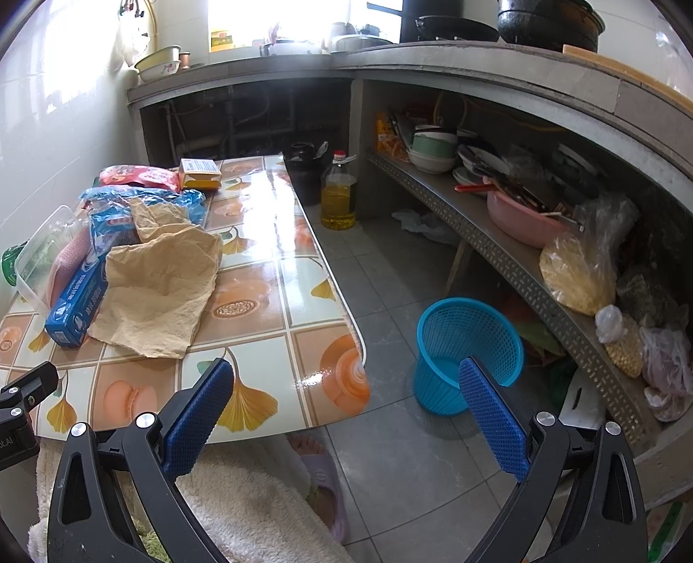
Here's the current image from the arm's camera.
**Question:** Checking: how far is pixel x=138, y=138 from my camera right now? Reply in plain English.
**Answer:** Depth: 33.7 inches.

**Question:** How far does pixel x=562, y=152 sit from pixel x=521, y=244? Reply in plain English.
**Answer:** Around 13.5 inches.

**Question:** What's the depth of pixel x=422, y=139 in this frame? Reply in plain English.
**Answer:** That's 30.5 inches.

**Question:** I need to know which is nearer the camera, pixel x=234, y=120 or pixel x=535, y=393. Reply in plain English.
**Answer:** Pixel x=535, y=393 sits closer.

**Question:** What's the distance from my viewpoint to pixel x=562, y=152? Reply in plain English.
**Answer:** Depth: 20.9 inches.

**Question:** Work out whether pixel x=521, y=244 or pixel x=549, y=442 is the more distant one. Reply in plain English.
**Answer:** Pixel x=521, y=244, by depth.

